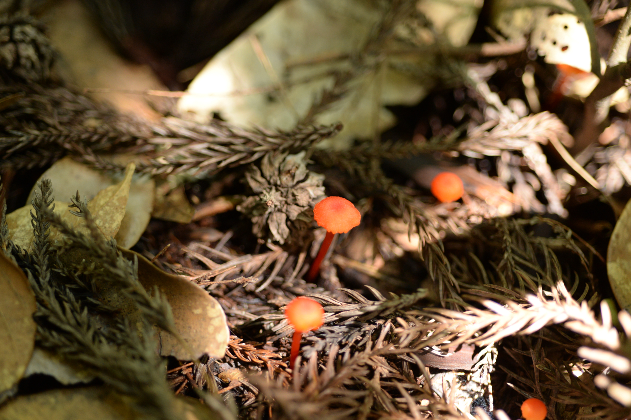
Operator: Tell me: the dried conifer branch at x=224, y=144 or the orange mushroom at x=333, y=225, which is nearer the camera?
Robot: orange mushroom
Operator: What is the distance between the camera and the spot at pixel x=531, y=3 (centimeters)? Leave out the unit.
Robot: 12.7
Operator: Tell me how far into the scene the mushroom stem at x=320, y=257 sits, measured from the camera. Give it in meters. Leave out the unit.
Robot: 0.111
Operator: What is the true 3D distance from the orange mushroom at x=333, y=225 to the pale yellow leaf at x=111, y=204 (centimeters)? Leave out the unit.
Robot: 5.3
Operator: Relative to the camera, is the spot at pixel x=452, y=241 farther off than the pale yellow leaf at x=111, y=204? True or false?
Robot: true
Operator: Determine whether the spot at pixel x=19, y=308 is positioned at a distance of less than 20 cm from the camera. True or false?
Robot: true
